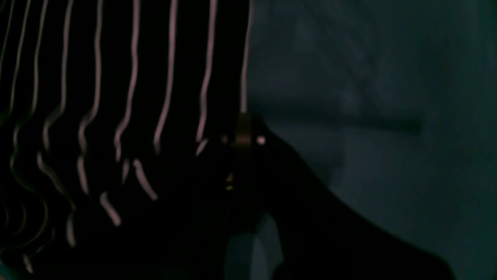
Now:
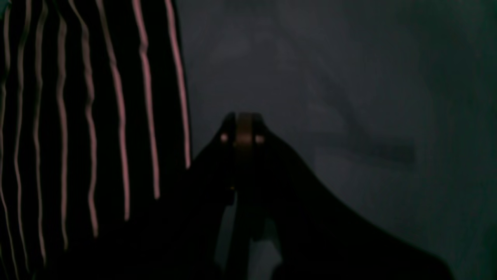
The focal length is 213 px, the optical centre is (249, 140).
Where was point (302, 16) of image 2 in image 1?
out of view
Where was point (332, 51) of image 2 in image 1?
out of view
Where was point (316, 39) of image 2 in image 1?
out of view
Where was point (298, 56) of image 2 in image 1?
out of view
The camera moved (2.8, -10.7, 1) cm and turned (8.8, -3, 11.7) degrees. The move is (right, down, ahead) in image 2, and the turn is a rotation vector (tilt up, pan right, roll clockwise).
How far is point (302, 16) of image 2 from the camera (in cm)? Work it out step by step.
Same point in image 1: out of view, so can't triangulate
Depth by eye ≈ 13.0 cm
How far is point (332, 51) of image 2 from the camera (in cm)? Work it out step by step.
Same point in image 1: out of view, so can't triangulate
Depth by eye ≈ 12.4 cm
